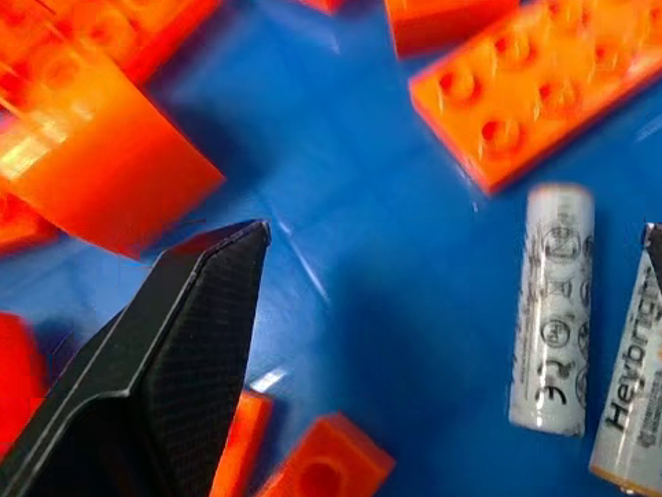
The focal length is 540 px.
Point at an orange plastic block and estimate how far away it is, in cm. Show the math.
Pixel: (556, 63)
Edge pixels: (519, 8), (595, 118)
Span in the image = sqrt((595 - 519)^2 + (118 - 8)^2) = 134 px
Real span: about 3.1 cm
Depth = focal length * real span / span in the image = 540 * 3.1 / 134 = 12.5 cm
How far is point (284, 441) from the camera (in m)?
0.11
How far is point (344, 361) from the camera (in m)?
0.11
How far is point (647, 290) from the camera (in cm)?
10.7
